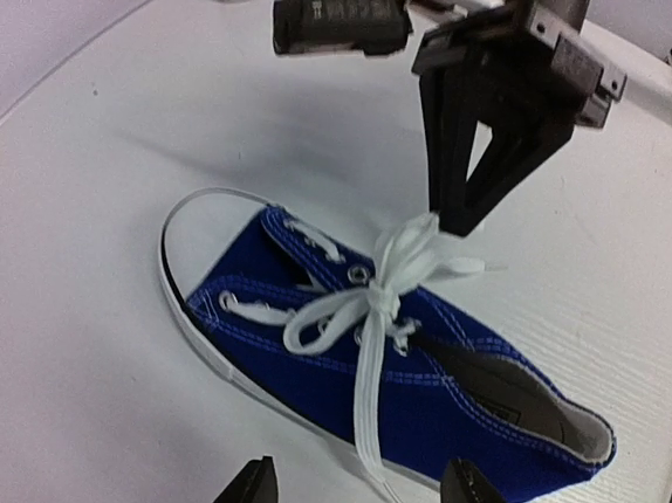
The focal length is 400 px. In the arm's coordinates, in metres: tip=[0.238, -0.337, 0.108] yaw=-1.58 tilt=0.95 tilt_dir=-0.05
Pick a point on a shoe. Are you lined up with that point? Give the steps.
Shoe: pixel (385, 374)
Where the gripper would land if lowered straight down: (353, 475)
Error right in the image ≈ 0.012 m
Error up in the image ≈ 0.043 m
Image right, in the arm's axes = (cos(yaw), sin(yaw)) = (cos(-1.58), sin(-1.58)) = (-0.009, -1.000)
Image up, in the arm's axes = (-sin(yaw), cos(yaw)) = (1.000, -0.009)
Move = error right * image right + error up * image up = 0.012 * (-0.009, -1.000) + 0.043 * (1.000, -0.009) = (0.043, -0.012) m
New position = tip + move = (0.238, -0.337) + (0.043, -0.012) = (0.281, -0.349) m
Length of the move = sqrt(0.043^2 + (-0.012)^2) = 0.045 m
Lined up (within 0.02 m)? 0.045 >= 0.02, so no
